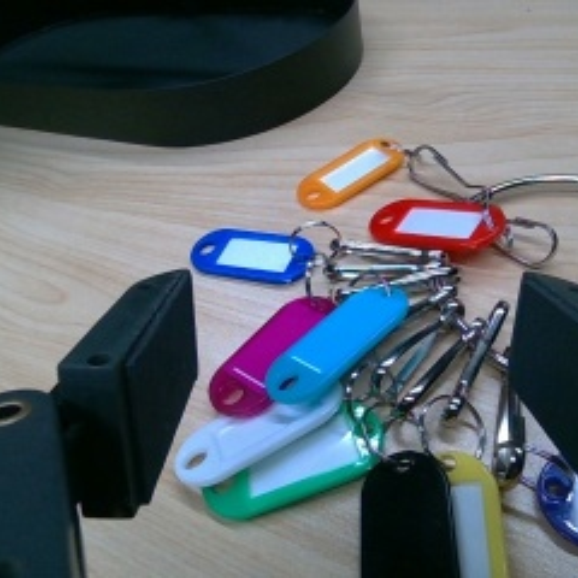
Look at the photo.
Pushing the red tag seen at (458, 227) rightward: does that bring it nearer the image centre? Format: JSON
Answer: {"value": "no"}
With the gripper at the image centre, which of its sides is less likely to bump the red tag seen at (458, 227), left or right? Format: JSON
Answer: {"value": "left"}
